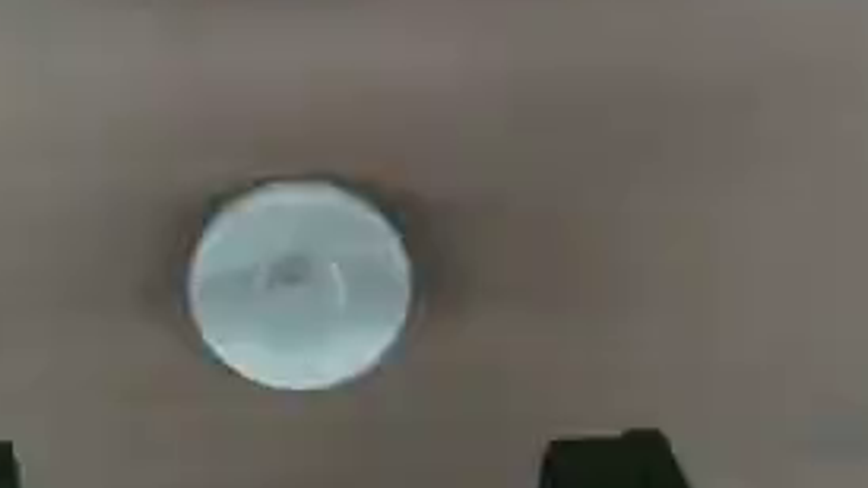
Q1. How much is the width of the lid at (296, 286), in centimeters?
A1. 6cm

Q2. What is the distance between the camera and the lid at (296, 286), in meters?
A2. 0.34m

